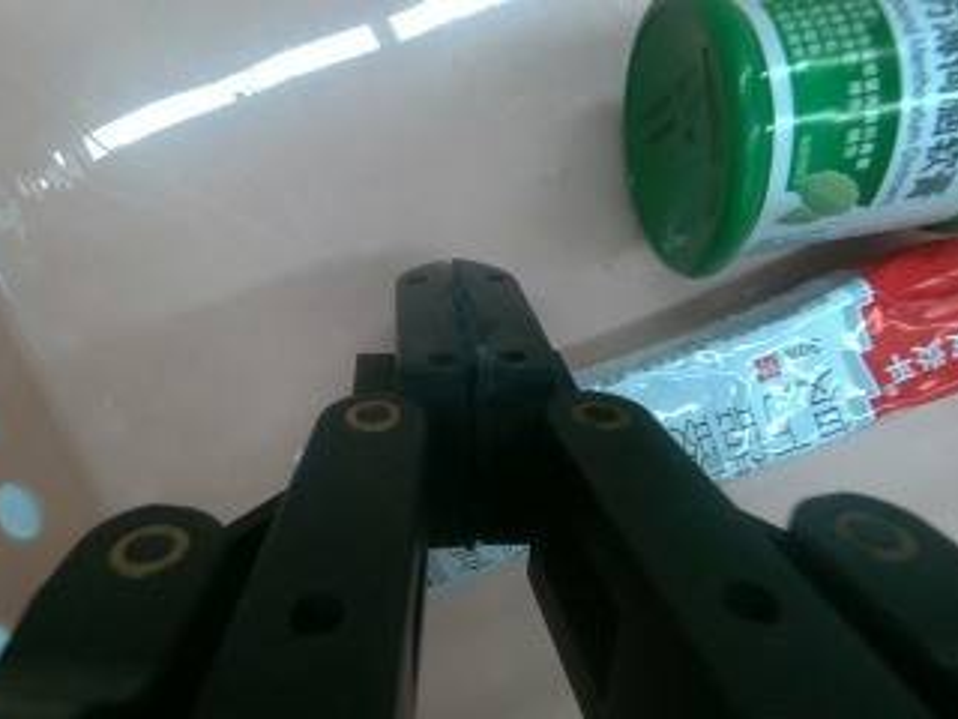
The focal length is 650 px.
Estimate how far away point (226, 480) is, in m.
0.119
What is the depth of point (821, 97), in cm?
7.4
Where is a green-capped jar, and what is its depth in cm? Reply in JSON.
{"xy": [830, 121], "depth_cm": 7.5}
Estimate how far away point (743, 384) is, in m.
0.100
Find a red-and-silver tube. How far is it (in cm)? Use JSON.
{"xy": [815, 360], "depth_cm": 10.0}
